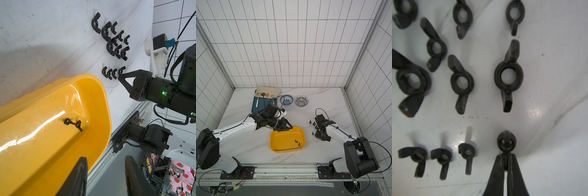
the small wing nut at (507,141) z-depth: 89 millimetres.
distance camera to pixel (428,181): 114 millimetres.
depth to pixel (491,22): 72 millimetres.
pixel (494,58) depth: 78 millimetres.
measured depth of pixel (539,175): 100 millimetres.
pixel (479,152) observed depth: 100 millimetres.
pixel (570,97) depth estimate: 78 millimetres.
